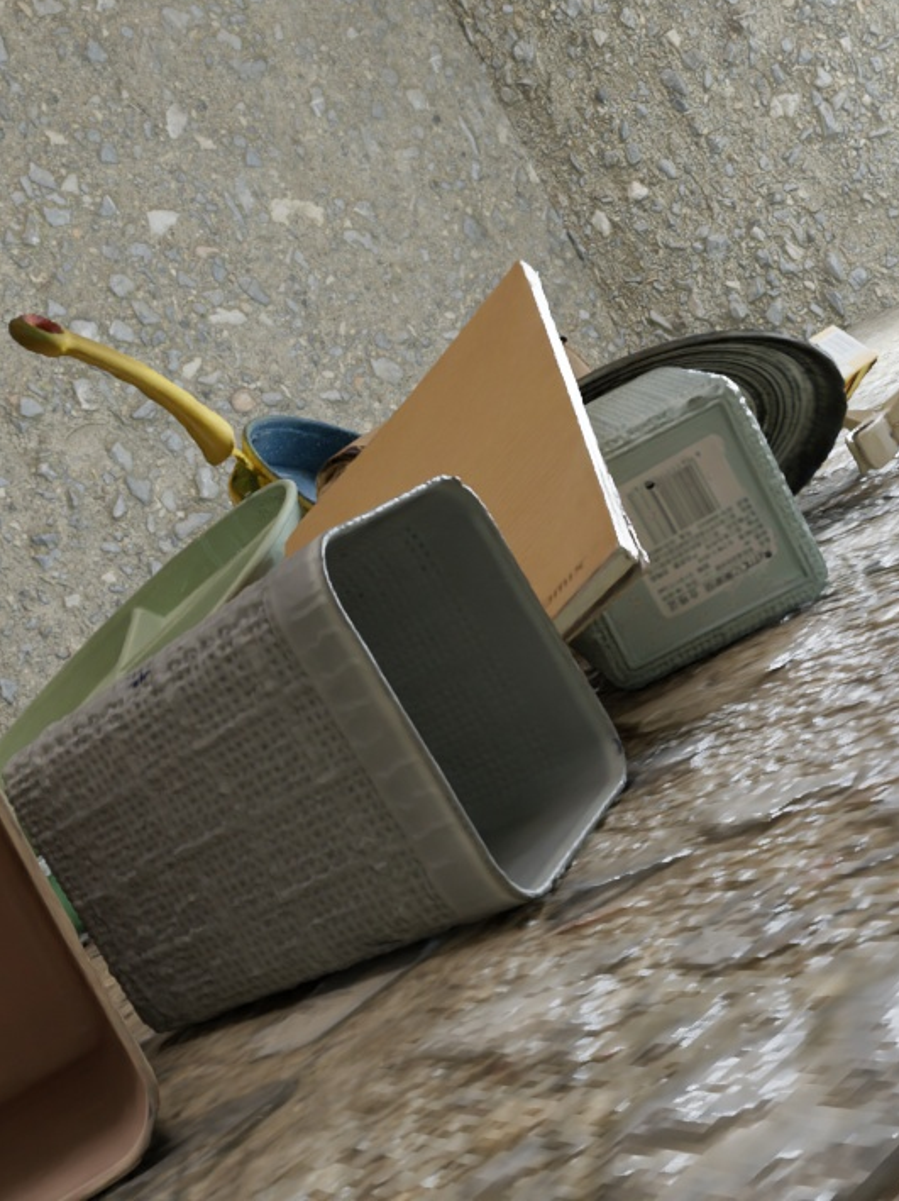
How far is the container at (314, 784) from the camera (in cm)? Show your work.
Endpoints: (85, 930), (562, 642)
Physical span ≈ 13.6 cm
Span in the image = sqrt((562 - 85)^2 + (930 - 642)^2) = 557 px
Focal length ≈ 1550 px
Depth = focal length * physical span / span in the image = 1550 * 13.6 / 557 = 37.8 cm
